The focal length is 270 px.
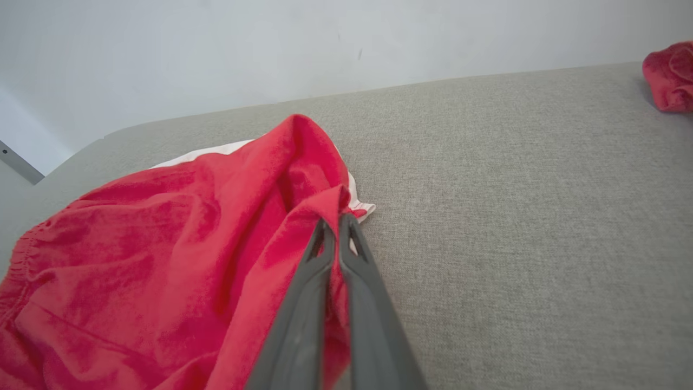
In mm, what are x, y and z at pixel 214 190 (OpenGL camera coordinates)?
(-90, 2, -183)

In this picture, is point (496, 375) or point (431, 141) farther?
point (431, 141)

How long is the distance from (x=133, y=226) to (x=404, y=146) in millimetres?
204

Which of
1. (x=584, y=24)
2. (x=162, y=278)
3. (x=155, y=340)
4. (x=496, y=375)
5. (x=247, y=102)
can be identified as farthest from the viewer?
(x=247, y=102)

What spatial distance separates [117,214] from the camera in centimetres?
17.7

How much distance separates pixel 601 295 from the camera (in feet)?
0.376

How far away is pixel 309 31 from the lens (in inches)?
17.95

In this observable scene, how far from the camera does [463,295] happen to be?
0.422ft

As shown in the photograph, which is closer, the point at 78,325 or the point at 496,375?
the point at 496,375

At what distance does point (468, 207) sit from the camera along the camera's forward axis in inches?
6.37

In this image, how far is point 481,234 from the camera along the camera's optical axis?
0.148m

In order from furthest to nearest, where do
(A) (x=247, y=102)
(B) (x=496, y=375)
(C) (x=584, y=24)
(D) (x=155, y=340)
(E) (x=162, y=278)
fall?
(A) (x=247, y=102) → (C) (x=584, y=24) → (E) (x=162, y=278) → (D) (x=155, y=340) → (B) (x=496, y=375)

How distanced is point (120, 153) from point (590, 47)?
2.294 feet

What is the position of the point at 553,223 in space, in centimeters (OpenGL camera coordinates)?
(11.4, -1.6, -14.3)

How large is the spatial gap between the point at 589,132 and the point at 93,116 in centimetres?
106.4

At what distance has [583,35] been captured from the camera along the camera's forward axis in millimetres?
369

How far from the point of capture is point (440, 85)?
0.991ft

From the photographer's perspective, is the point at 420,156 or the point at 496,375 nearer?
the point at 496,375

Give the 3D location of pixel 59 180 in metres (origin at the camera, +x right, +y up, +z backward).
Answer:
(-0.415, 0.021, -0.369)

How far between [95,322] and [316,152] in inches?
6.50

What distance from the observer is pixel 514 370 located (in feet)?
0.345

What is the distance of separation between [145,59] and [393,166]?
659 millimetres

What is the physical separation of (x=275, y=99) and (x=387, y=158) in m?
0.433
